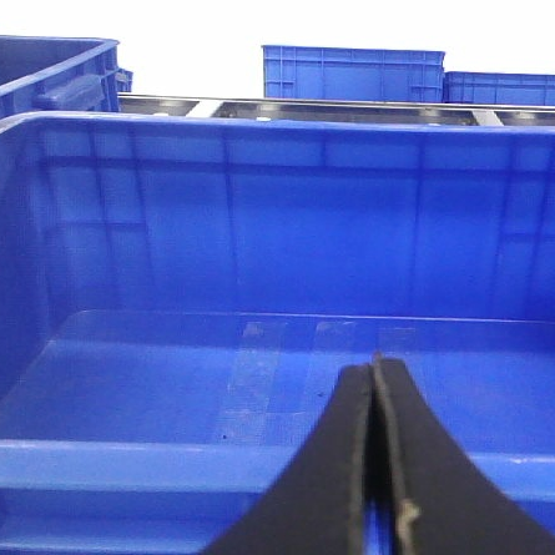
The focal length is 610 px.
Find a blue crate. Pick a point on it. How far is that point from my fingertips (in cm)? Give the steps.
Where the fingertips would meet: pixel (377, 410), depth ≈ 11.7 cm
Blue crate: pixel (308, 74), depth ≈ 146.7 cm
Forward = object depth − fingertip depth = 146.7 − 11.7 = 135.0 cm
Right of the fingertips ≈ -12.9 cm
Down from the fingertips ≈ -43.1 cm
Distance = √(forward² + right² + down²) = √(135.0² + (-12.9)² + (-43.1)²) = 142.3 cm
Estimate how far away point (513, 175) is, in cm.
44.1
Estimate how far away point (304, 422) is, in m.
0.404
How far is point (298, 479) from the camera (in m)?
0.076
